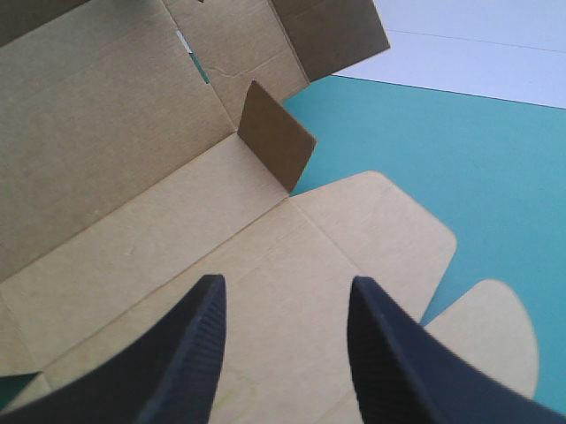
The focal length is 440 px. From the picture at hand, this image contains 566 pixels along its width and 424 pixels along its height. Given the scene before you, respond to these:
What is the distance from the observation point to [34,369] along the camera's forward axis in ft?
1.30

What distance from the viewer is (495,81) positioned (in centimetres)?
67.3

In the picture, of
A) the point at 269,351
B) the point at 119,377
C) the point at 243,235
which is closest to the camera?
the point at 119,377

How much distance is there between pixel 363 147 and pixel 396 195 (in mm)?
91

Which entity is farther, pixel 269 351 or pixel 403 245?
pixel 403 245

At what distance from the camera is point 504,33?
764 mm

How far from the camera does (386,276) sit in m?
0.45

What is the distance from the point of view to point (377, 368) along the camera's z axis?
9.2 centimetres

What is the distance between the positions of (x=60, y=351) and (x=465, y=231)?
1.408 feet

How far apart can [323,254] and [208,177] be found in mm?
157

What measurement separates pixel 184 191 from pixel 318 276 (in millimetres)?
176

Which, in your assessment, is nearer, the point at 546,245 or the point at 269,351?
the point at 269,351

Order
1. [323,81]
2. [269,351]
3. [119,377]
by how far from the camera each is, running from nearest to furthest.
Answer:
[119,377] → [269,351] → [323,81]

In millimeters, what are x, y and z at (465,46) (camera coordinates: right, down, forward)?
(308, -244, 739)

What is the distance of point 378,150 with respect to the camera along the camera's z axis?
575mm

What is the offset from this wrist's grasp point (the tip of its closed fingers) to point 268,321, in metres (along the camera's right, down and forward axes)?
(-0.014, 0.090, 0.286)

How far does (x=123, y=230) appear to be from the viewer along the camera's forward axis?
0.47 metres

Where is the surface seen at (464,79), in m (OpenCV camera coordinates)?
(0.281, -0.172, 0.678)

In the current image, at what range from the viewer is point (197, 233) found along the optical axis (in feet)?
1.54

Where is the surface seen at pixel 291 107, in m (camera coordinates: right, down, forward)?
(0.014, -0.124, 0.640)

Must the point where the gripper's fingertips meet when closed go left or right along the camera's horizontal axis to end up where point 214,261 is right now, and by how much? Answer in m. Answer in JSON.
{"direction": "left", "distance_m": 0.071}

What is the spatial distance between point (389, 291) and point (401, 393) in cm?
37.9

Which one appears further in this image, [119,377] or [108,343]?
[108,343]

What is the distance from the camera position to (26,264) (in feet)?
1.46

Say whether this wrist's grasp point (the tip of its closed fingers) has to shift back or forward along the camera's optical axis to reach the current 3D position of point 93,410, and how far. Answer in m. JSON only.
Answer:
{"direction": "back", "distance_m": 0.061}

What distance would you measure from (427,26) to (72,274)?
0.69m

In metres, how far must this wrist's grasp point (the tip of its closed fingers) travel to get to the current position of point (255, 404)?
0.28
